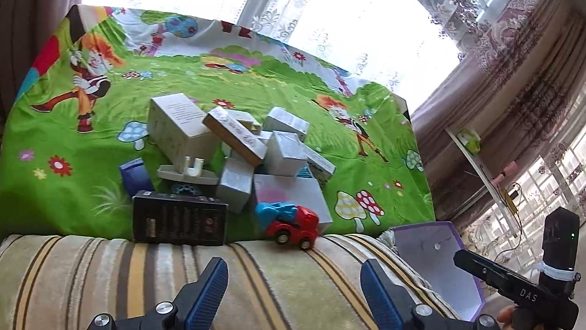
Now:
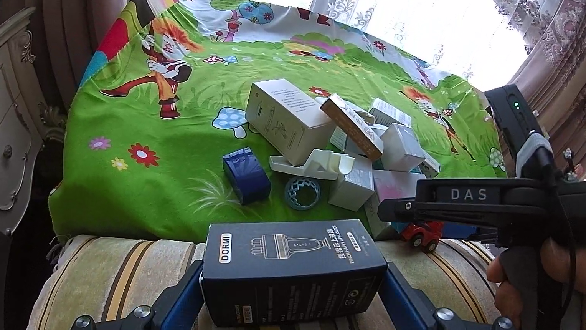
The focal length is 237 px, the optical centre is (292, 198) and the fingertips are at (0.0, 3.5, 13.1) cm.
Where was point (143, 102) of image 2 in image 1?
[64, 117]
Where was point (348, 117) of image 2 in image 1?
[225, 128]
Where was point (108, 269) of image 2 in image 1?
[28, 254]
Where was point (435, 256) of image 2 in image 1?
[314, 251]
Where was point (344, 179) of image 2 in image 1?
[220, 183]
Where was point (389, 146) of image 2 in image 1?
[272, 152]
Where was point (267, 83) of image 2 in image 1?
[164, 98]
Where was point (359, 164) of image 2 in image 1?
[236, 170]
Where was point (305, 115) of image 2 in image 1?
[189, 126]
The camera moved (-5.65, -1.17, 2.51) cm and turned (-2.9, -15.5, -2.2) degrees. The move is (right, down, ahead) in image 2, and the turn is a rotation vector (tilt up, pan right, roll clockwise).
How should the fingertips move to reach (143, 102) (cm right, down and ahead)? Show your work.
Same point in image 1: (64, 117)
Lens distortion: too large to triangulate
Estimated depth ≈ 23.7 cm
Right of the camera ≈ -18.7 cm
Down from the camera ≈ -12.1 cm
Offset = (right, down, depth) - fingertips = (-18.7, -12.1, 23.7) - (0.0, 3.5, 13.1) = (-18.7, -15.6, 10.6) cm
Would closing now pinch that exact spot? no
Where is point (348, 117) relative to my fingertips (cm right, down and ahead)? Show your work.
Same point in image 1: (225, 128)
Lens distortion: too large to triangulate
Estimated depth ≈ 21.8 cm
Right of the camera ≈ 5.4 cm
Down from the camera ≈ -7.9 cm
Offset = (right, down, depth) - fingertips = (5.4, -7.9, 21.8) - (0.0, 3.5, 13.1) = (5.4, -11.4, 8.7) cm
Would closing now pinch that exact spot? no
